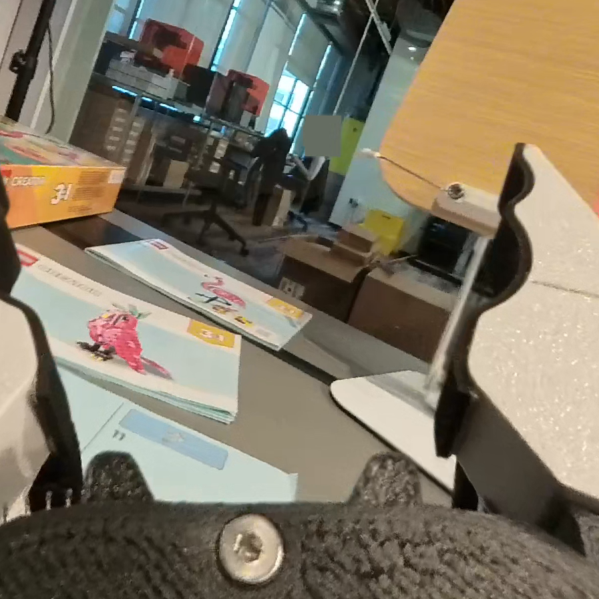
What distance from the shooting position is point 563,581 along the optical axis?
0.187 ft

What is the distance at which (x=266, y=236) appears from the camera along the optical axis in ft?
14.979

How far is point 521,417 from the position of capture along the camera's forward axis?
0.073m

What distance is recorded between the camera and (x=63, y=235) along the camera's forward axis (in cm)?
49.5

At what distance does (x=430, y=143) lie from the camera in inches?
16.08

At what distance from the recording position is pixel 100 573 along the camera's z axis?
5.4 cm

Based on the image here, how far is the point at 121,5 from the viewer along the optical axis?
151.22 inches

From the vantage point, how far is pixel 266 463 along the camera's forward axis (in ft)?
0.987

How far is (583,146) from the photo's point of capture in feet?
1.226
